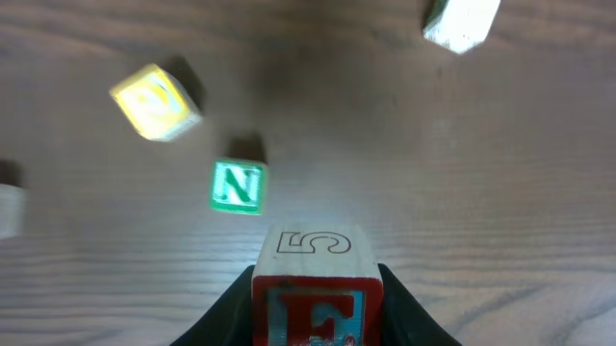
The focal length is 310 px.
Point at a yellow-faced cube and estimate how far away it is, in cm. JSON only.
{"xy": [150, 96], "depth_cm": 17.2}
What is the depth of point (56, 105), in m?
0.195
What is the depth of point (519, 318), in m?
0.235
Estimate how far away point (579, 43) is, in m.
0.225
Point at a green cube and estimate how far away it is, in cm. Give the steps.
Position in the image: (241, 176)
Opposite edges: (212, 183), (265, 189)
Size in the image = sqrt((265 - 212)^2 + (189 - 183)^2) = 53 px
Actual size: about 3.1 cm
Depth = focal length * actual size / size in the image = 310 * 3.1 / 53 = 18.1 cm
